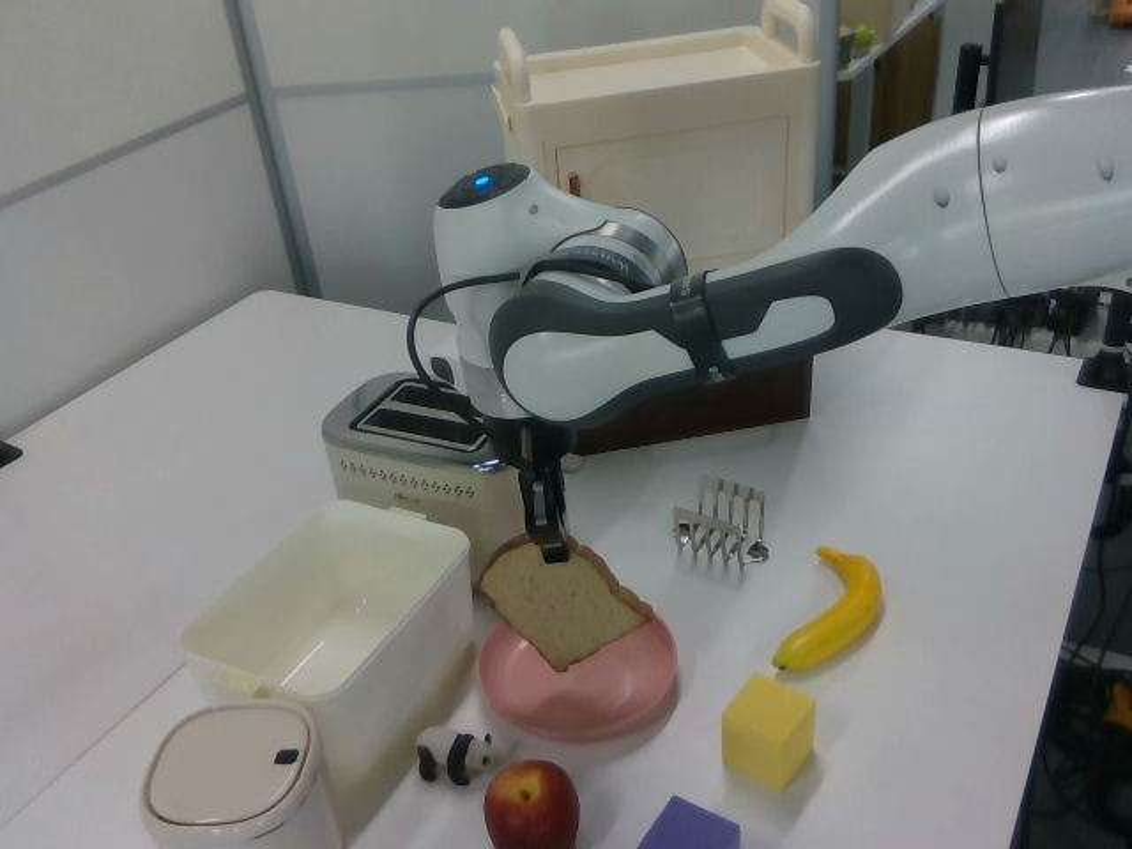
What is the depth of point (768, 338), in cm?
62.5
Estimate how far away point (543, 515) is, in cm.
86.4
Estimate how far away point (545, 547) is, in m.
0.935
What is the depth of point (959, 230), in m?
0.590
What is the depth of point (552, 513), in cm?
87.7
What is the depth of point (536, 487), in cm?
87.0
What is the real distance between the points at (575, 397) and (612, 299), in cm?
6.4
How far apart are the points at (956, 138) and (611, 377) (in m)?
0.237
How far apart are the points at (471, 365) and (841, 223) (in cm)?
31.0
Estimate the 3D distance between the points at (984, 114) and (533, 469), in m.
0.421
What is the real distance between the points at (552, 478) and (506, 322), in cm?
23.8
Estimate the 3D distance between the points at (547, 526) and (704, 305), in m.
0.297
